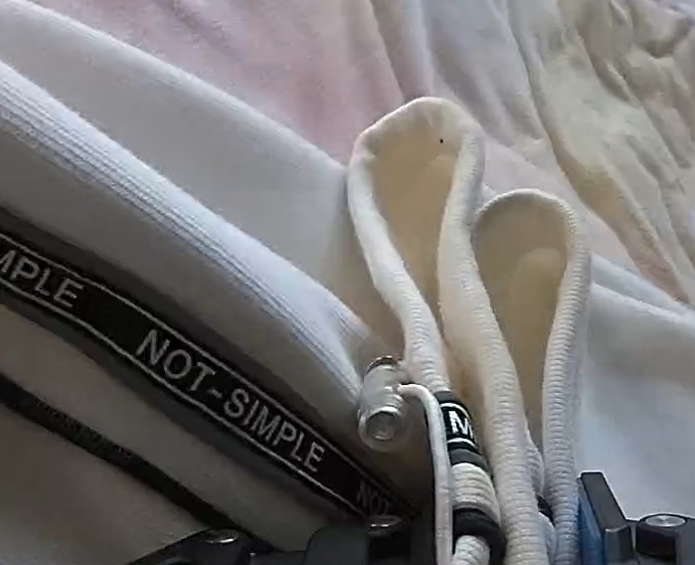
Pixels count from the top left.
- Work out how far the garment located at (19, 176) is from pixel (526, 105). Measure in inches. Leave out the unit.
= 9.5
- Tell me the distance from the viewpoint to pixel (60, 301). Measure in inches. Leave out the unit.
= 4.0
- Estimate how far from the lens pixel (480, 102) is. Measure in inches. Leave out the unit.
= 11.0
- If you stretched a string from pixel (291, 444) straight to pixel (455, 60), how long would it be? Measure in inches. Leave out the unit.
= 8.2
